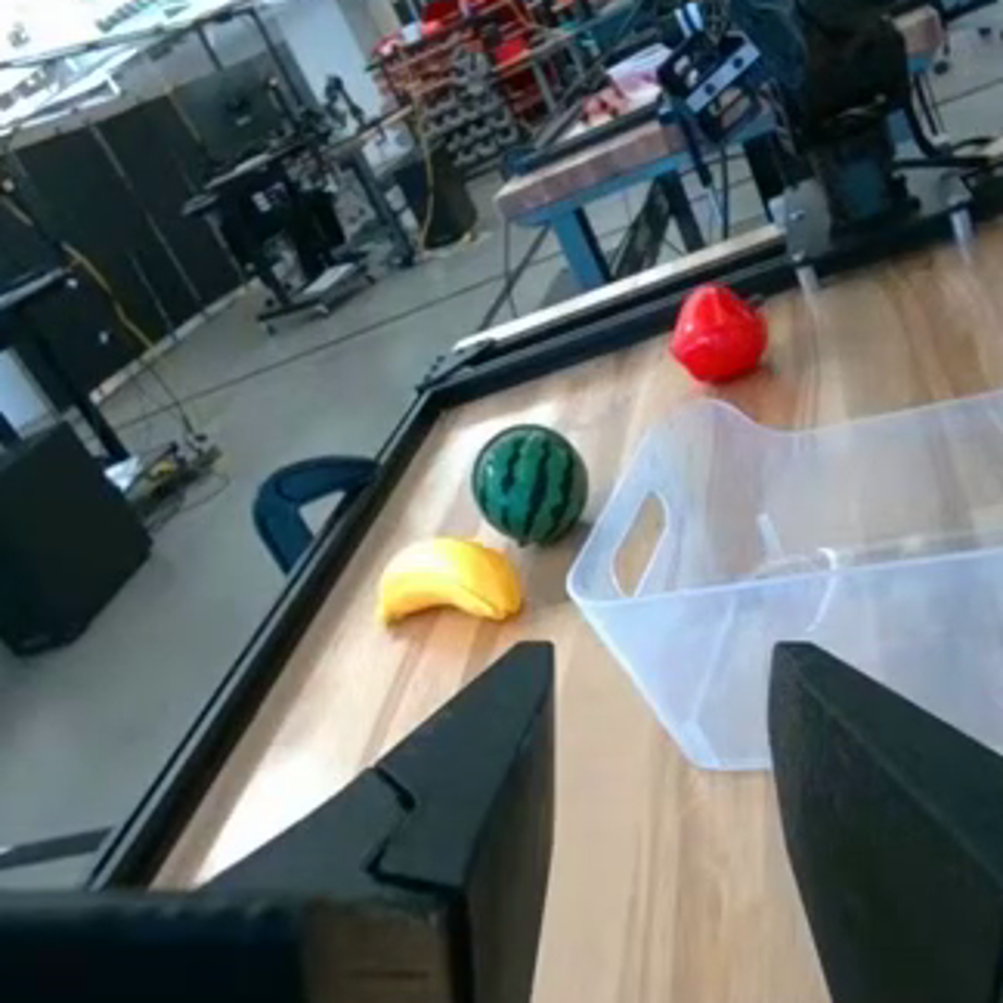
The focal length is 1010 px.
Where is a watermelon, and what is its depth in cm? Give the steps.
Location: (530, 478)
Opposite edges: (477, 457), (580, 508)
Apparent span = √((580 − 477)² + (508 − 457)²) = 115 px
Real span ≈ 6.1 cm
Distance from the camera = focal length × real span / apparent span = 1010 × 6.1 / 115 = 53.6 cm
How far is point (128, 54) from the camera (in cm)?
488.4
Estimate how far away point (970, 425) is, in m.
0.402
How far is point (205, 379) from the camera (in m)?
5.040
